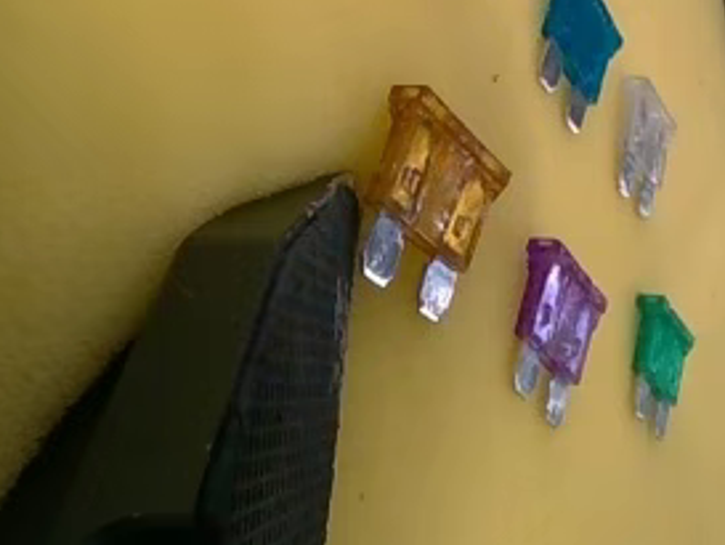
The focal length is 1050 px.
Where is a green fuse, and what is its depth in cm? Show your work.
Location: (665, 341)
Edges: (656, 431), (666, 301)
Apparent size = √((666 - 656)² + (431 - 301)²) = 130 px
Actual size ≈ 2.1 cm
Depth = focal length · actual size / apparent size = 1050 · 2.1 / 130 = 17.0 cm
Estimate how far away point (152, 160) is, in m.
0.075
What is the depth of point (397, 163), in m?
0.099
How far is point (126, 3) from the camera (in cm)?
7.4
